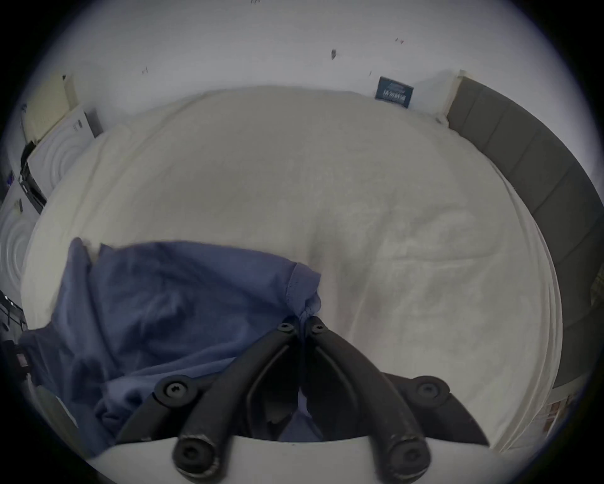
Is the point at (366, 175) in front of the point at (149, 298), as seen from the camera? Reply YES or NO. NO
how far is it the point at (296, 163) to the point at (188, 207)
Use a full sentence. The distance from the point at (296, 163) to the point at (188, 207) is 15.0 cm.
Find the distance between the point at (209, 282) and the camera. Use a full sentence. Seen from the camera, the point at (209, 282) lies at a depth of 14.0 cm.
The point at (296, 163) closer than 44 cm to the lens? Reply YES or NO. YES
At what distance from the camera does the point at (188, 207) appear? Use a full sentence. Looking through the camera, the point at (188, 207) is about 18.3 cm away.
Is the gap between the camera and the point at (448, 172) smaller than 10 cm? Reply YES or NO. NO
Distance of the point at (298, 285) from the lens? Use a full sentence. From where the picture was taken, the point at (298, 285) is about 12.1 cm away.
